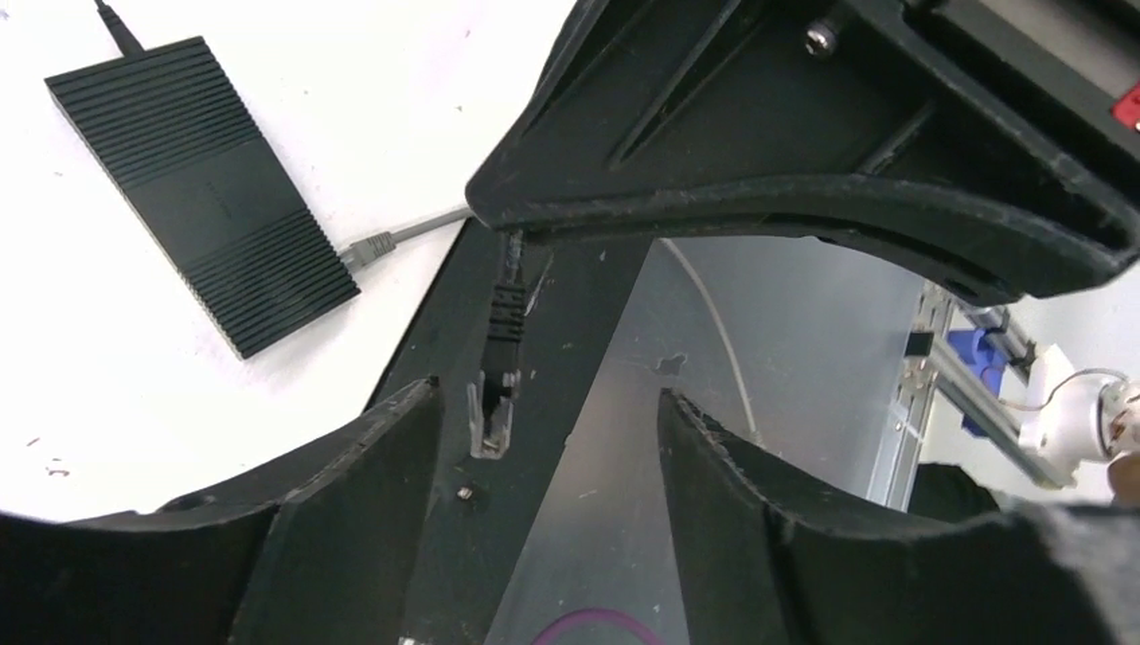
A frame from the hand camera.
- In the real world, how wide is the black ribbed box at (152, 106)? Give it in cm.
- Just about 6.4 centimeters.
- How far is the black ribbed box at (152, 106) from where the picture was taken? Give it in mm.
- 256 millimeters from the camera.
